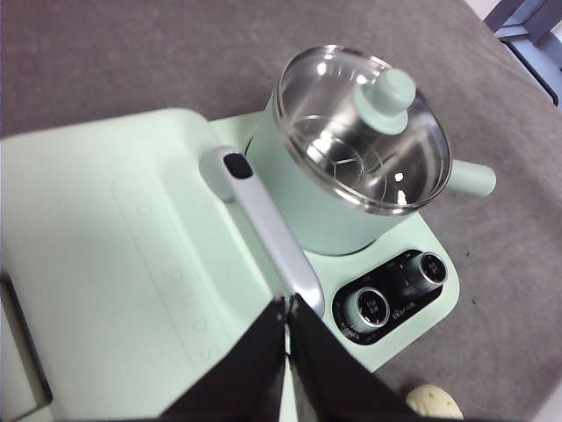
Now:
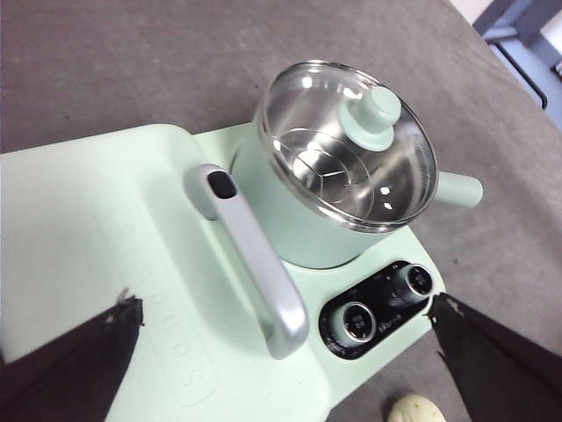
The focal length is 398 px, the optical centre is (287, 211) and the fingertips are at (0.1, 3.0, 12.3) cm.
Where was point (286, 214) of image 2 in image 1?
[302, 197]
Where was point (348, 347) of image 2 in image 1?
[362, 333]
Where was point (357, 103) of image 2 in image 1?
[371, 87]
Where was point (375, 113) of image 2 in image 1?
[390, 95]
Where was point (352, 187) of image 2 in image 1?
[365, 175]
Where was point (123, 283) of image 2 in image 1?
[142, 262]
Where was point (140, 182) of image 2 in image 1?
[158, 165]
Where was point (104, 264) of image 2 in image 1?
[125, 243]
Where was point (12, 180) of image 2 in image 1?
[33, 159]
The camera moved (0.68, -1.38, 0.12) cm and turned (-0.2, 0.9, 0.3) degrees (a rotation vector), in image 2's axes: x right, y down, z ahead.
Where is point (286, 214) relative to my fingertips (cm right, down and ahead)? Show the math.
Same point in image 1: (302, 197)
Lens distortion: small
With the camera's turn undone = (302, 197) rotated by (0.2, -0.9, -0.3) degrees = (296, 196)
Parallax in y = 196 − 214 = -18 px
Pixels from centre = 196 − 211 = -15 px
Depth = (focal length × move down − pixels from centre × move ahead) ÷ parallax = (398 × (-1.38) − (-15) × 0.12) ÷ (-18) = (-549.24 − (-1.8)) ÷ (-18) = -547.44 ÷ (-18) = 30.4 cm
Right of the camera = (x − centre x) × depth ÷ focal length = (286 − 287) × 30.4 ÷ 398 = -0.1 cm
Down from the camera = (y − centre y) × depth ÷ focal length = (214 − 211) × 30.4 ÷ 398 = 0.2 cm
From the fingertips = (right, down, depth) − fingertips = (-0.1, 0.2, 30.4) − (0.1, 3.0, 12.3) = (-0.2, -2.8, 18.1) cm
If I closed now, would that point be between the fingertips? no
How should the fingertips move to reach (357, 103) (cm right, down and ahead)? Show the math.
Same point in image 1: (371, 87)
Lens distortion: small
With the camera's turn undone = (371, 87) rotated by (0.2, -0.9, -0.3) degrees = (364, 85)
Parallax in y = 85 − 103 = -18 px
Pixels from centre = 85 − 211 = -126 px
Depth = (focal length × move down − pixels from centre × move ahead) ÷ parallax = (398 × (-1.38) − (-126) × 0.12) ÷ (-18) = (-549.24 − (-15.12)) ÷ (-18) = -534.12 ÷ (-18) = 29.7 cm
Right of the camera = (x − centre x) × depth ÷ focal length = (357 − 287) × 29.7 ÷ 398 = 5.2 cm
Down from the camera = (y − centre y) × depth ÷ focal length = (103 − 211) × 29.7 ÷ 398 = -8.1 cm
From the fingertips = (right, down, depth) − fingertips = (5.2, -8.1, 29.7) − (0.1, 3.0, 12.3) = (5.1, -11.1, 17.4) cm
If I closed now, would that point be between the fingertips? no
